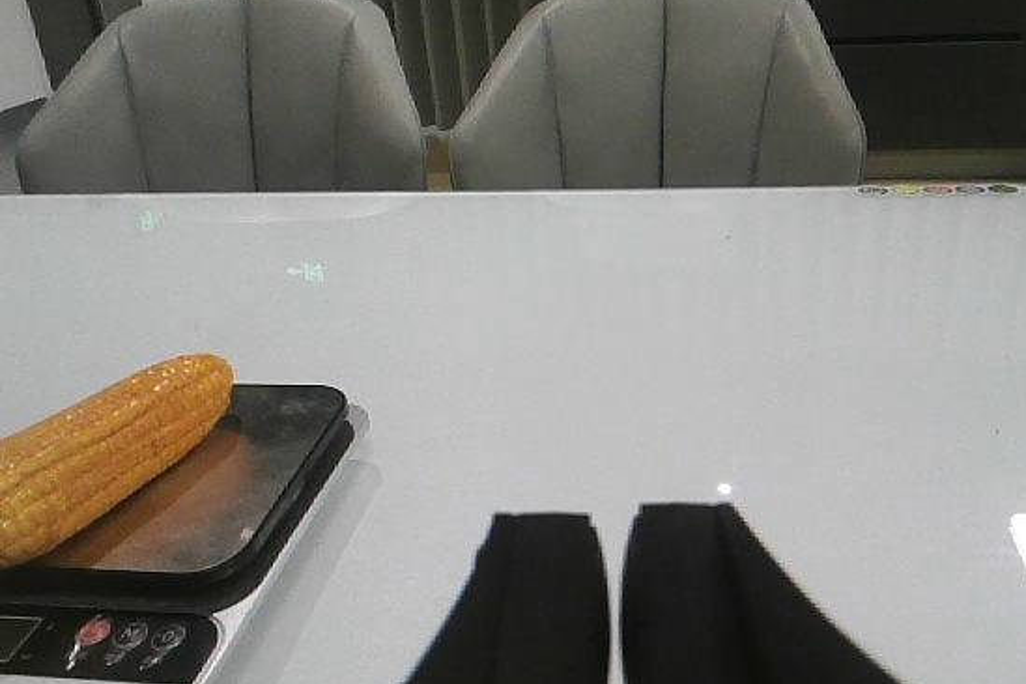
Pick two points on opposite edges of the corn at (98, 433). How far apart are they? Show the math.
Real size ≈ 4.3 cm
Edges: (82, 400), (129, 493)
Size in pixels = sqrt((129 - 82)^2 + (493 - 400)^2) = 104 px
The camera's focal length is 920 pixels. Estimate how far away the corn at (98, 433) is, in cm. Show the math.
Distance from the camera = focal length * real size / size in pixels = 920 * 4.3 / 104 = 38.0 cm
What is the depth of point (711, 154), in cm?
111.6
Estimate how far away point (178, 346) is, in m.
0.61
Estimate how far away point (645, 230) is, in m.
0.76
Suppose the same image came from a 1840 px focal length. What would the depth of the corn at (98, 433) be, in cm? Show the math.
Distance from the camera = focal length * real size / size in pixels = 1840 * 4.3 / 104 = 76.1 cm
